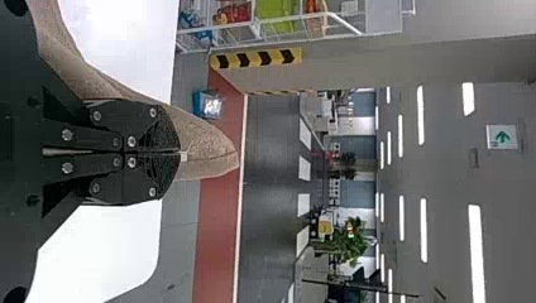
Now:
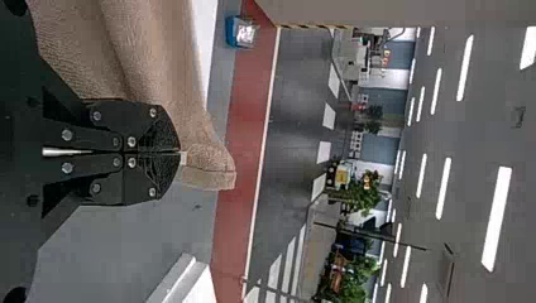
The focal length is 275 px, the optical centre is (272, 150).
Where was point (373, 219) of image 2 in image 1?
[361, 269]
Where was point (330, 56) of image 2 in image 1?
[298, 111]
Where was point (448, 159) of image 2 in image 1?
[423, 200]
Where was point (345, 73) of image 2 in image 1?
[315, 125]
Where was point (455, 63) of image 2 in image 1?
[412, 110]
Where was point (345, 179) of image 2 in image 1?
[329, 229]
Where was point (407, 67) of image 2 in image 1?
[372, 114]
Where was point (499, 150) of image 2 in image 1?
[466, 190]
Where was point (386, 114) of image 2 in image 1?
[359, 159]
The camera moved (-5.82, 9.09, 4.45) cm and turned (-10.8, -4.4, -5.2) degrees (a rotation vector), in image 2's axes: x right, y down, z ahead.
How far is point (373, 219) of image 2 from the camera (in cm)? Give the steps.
In image 1: (361, 269)
Lens distortion: small
With the camera's turn undone = (361, 269) rotated by (10.8, 4.4, 5.2) degrees = (370, 222)
Parallax in x = 370 − 373 = -3 px, too small to triangulate
Depth ≈ 631.5 cm
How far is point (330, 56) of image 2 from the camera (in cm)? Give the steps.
In image 1: (298, 111)
Lens distortion: small
With the camera's turn undone = (298, 111) rotated by (10.8, 4.4, 5.2) degrees = (327, 59)
Parallax in x = 327 − 330 = -3 px, too small to triangulate
Depth ≈ 627.7 cm
